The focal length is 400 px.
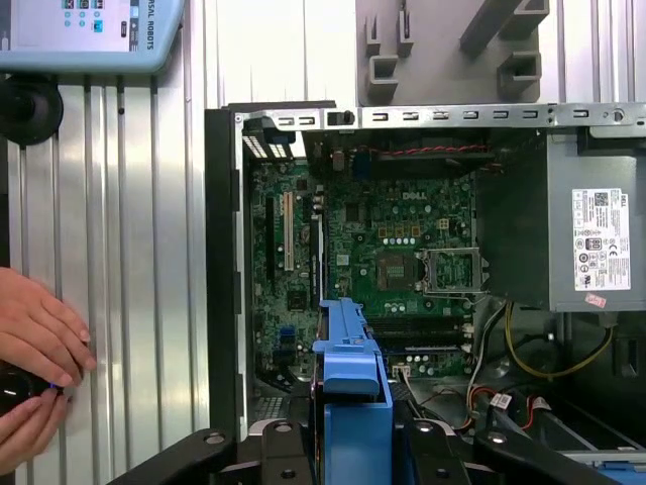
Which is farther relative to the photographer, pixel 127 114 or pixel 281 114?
pixel 127 114

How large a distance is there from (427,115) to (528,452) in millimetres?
240

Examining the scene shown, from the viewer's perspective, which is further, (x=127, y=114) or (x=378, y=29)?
(x=127, y=114)

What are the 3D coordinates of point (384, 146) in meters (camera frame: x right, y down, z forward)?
(0.050, -0.079, 0.315)

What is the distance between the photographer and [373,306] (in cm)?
44.5

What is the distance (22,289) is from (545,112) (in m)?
0.542

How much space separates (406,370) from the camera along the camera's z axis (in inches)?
16.54

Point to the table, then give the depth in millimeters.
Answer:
(131, 254), 472 millimeters

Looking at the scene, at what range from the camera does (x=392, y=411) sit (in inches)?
5.10

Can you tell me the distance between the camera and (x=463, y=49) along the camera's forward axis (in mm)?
459

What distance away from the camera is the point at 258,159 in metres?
0.442

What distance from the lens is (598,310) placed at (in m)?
0.302

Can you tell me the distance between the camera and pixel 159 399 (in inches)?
18.56

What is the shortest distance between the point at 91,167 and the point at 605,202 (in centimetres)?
52.3

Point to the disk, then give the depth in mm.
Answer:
[351,374], 131 mm

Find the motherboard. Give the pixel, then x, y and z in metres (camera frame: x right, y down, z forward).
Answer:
(373,244), at (0.059, -0.003, 0.446)

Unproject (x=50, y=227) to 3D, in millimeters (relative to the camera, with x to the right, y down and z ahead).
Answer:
(-321, -23, 473)

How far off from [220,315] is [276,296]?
156 mm

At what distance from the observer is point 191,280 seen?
47.0 cm

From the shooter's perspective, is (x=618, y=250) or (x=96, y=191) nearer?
(x=618, y=250)
